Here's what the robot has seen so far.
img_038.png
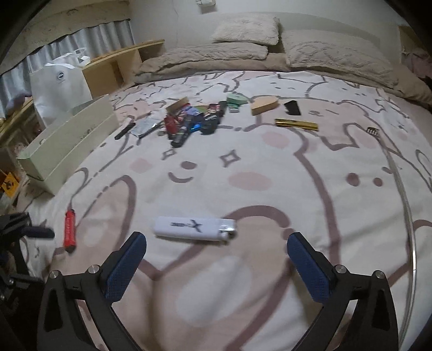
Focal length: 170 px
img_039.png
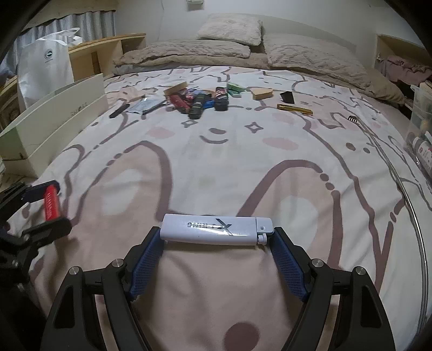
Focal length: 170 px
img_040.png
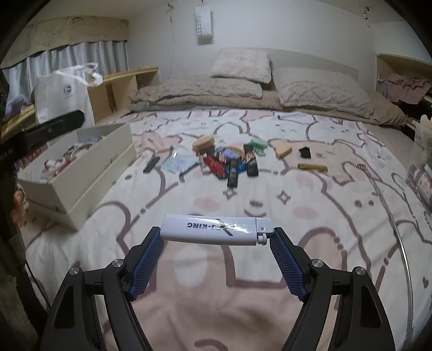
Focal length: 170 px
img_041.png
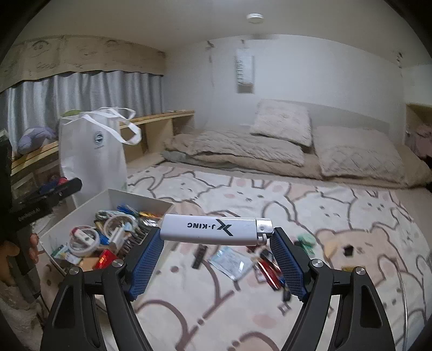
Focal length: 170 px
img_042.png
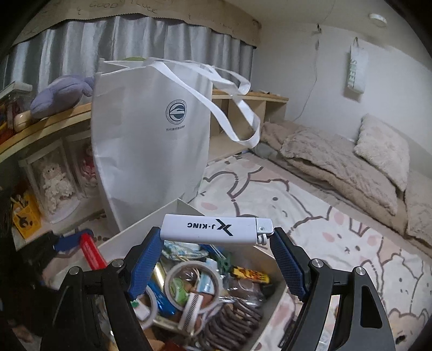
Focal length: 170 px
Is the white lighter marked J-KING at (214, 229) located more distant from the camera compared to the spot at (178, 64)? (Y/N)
N
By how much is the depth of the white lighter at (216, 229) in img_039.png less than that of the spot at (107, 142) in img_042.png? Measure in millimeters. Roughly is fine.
97 mm
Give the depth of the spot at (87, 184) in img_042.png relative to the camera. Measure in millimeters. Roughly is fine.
~416 mm
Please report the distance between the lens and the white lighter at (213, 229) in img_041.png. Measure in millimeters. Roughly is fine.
~108 mm
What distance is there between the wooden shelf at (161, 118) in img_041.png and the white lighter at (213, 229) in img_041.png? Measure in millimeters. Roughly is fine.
~1032 mm
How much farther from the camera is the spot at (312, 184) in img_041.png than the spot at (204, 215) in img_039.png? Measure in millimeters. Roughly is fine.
591 mm
